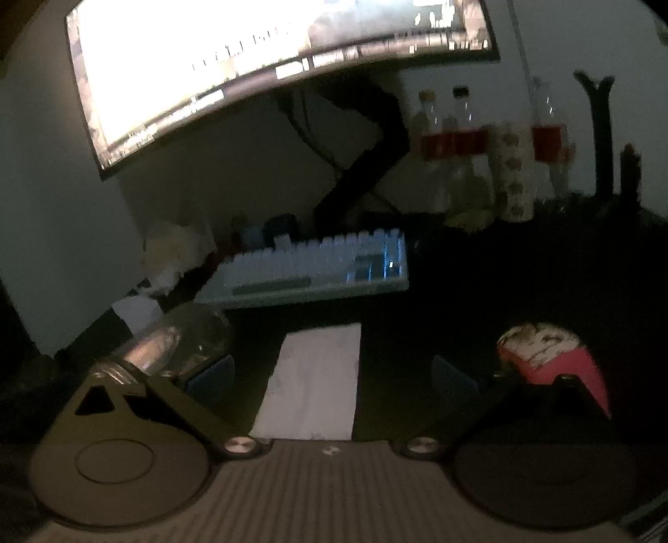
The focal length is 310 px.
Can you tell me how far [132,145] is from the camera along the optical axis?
360 millimetres

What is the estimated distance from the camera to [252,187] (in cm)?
63.4

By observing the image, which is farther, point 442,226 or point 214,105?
point 442,226

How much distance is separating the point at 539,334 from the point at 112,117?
0.574 meters

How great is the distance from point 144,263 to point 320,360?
0.491m

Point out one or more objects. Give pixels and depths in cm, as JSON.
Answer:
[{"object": "red patterned mouse", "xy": [551, 359], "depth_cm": 15.5}, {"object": "paper cup", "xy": [514, 180], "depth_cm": 39.3}]

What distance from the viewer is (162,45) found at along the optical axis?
28.1 centimetres

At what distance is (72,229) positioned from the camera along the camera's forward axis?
0.776 m

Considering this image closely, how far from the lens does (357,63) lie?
0.286 metres

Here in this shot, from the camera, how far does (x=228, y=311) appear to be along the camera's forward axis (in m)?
0.417

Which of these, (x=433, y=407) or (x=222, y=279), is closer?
(x=433, y=407)

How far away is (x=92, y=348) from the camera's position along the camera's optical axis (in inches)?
15.87

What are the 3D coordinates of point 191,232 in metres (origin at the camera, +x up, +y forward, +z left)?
(0.092, 0.563, 0.273)

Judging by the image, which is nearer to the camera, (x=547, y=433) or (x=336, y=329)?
(x=547, y=433)

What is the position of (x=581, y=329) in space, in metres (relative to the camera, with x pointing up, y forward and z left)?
(-0.045, 0.213, -0.225)

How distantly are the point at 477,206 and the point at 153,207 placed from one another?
76.7cm

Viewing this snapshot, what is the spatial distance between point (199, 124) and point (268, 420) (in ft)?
1.155

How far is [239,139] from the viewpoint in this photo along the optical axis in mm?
586
